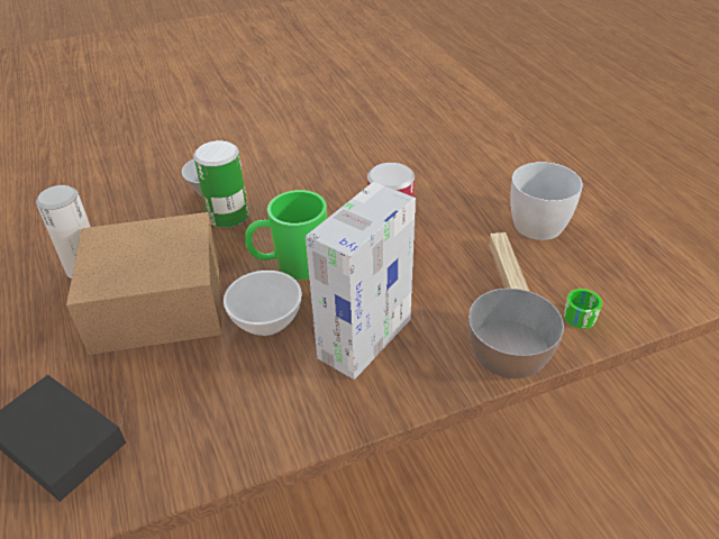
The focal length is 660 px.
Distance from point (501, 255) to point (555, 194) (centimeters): 16.7
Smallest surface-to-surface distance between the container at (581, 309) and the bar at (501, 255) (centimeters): 4.3
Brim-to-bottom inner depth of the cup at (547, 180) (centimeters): 7.5
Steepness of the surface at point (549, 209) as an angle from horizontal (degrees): 88
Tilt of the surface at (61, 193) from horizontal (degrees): 0
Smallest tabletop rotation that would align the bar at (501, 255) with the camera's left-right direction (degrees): 85
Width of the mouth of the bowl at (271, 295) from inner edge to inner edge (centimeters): 9.3
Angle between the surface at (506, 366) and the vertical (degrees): 11
